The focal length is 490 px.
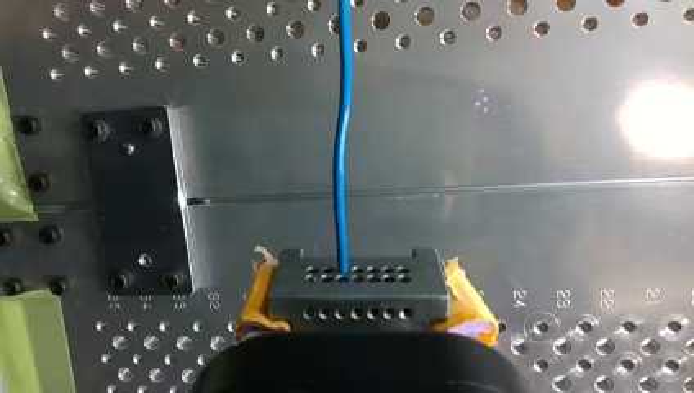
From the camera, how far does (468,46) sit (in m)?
0.223

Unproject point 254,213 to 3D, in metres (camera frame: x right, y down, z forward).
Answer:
(-0.049, 0.002, 0.256)

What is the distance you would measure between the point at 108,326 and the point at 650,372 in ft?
0.943

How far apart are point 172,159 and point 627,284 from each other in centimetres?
23.0

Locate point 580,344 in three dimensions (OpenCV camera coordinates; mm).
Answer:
(113, 66, 243)

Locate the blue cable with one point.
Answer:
(341, 164)

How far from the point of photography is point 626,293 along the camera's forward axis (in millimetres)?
234

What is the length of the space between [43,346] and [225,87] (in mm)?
191

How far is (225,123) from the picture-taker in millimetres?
248

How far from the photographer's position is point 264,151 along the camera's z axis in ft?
0.813

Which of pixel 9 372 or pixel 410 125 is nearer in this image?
pixel 410 125

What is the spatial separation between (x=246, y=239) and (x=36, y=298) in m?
0.134

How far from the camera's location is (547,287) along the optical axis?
240 mm

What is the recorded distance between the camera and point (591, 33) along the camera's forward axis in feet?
0.702

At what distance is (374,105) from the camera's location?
0.770 feet

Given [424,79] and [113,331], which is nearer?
[424,79]

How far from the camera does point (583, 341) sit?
0.795ft

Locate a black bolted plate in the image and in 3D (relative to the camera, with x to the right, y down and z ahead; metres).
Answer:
(136, 200), at (-0.112, -0.005, 0.260)
